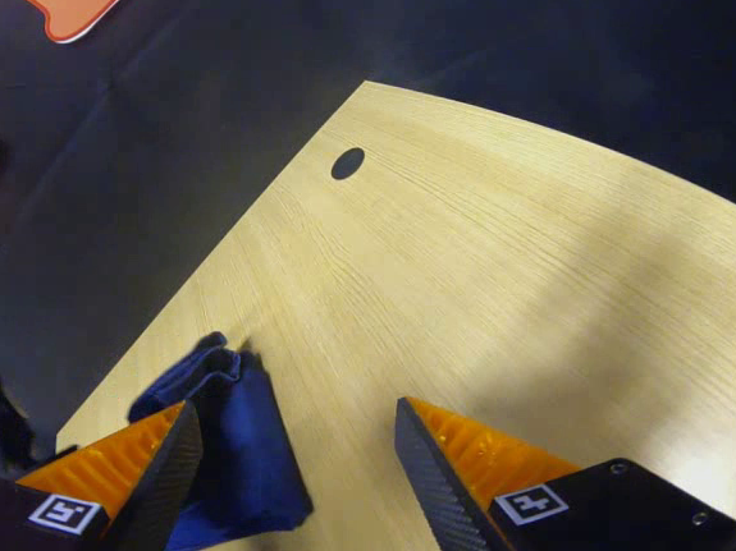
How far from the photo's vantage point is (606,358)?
0.778ft

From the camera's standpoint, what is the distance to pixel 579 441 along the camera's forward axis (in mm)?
219

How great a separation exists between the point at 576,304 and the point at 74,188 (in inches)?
22.21

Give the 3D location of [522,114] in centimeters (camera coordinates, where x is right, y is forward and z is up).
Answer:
(28.6, 63.7, 30.5)

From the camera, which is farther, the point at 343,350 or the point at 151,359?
the point at 151,359

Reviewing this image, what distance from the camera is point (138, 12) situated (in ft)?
1.105

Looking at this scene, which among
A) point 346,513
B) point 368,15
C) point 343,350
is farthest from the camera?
point 368,15

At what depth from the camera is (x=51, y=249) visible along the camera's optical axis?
44.0 centimetres

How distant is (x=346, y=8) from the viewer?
0.485 meters

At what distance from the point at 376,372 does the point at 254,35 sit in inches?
19.26

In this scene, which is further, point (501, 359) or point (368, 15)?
point (368, 15)

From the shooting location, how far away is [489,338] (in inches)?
11.41

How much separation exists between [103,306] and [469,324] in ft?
1.757

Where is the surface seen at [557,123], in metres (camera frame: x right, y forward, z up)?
(0.354, 0.637, 0.290)

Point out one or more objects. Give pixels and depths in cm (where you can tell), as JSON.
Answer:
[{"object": "jeans", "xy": [237, 459]}, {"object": "counter", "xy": [551, 275], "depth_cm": 28.7}]

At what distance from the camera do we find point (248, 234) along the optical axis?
561 millimetres

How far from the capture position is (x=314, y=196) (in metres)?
0.512

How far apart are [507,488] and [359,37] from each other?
0.651 metres
